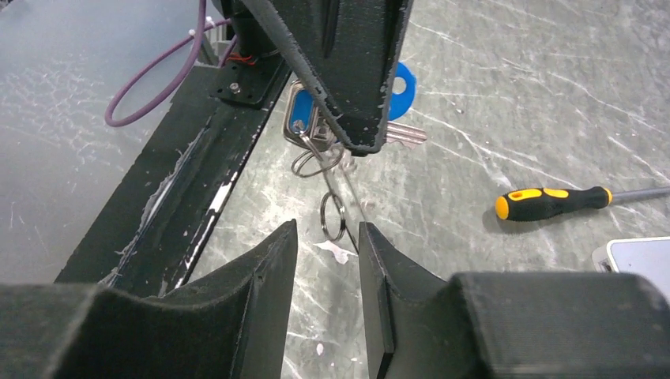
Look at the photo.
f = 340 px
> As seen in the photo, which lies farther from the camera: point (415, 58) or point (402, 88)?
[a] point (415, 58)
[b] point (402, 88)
[a]
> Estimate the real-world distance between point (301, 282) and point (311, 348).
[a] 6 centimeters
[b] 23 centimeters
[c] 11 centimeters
[a]
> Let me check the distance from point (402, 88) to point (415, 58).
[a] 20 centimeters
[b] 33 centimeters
[b]
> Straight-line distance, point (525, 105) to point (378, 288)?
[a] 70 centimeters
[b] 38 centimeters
[b]
